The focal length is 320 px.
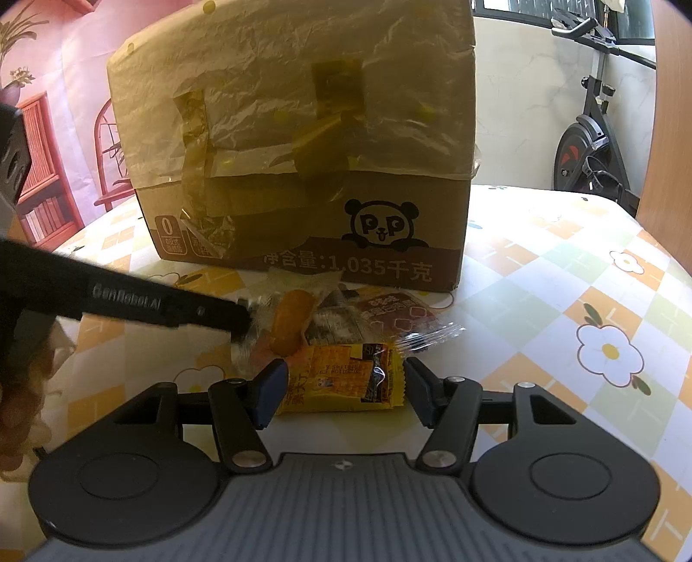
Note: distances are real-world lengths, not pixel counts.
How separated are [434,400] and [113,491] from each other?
89 mm

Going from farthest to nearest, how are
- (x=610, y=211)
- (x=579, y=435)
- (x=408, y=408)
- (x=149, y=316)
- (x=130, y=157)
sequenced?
1. (x=610, y=211)
2. (x=130, y=157)
3. (x=408, y=408)
4. (x=149, y=316)
5. (x=579, y=435)

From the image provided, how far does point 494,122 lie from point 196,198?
4.990ft

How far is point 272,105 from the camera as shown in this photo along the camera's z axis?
0.171m

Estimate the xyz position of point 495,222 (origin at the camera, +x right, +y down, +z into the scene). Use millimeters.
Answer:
(156, -66, 301)

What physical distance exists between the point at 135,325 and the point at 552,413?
10.71 inches

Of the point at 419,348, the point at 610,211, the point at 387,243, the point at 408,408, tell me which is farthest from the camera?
the point at 610,211

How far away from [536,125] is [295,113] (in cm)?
155.6

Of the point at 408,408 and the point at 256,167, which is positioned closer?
the point at 408,408

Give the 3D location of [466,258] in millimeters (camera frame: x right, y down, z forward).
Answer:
(101, -23, 251)

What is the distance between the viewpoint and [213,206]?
0.217 m

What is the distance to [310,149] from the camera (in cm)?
15.3

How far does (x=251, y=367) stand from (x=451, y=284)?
0.140 meters

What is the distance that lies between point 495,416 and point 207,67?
242 millimetres

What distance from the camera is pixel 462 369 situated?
0.541 ft

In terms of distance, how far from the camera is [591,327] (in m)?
0.171

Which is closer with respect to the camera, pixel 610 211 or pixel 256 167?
pixel 256 167

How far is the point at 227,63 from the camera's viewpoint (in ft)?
0.523

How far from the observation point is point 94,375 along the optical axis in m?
0.180

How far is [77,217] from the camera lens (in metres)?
0.755

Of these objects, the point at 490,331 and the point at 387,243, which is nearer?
the point at 490,331

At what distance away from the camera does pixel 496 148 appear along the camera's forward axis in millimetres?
1344

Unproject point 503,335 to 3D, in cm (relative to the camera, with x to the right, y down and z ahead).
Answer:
(9.9, 3.0, 18.0)
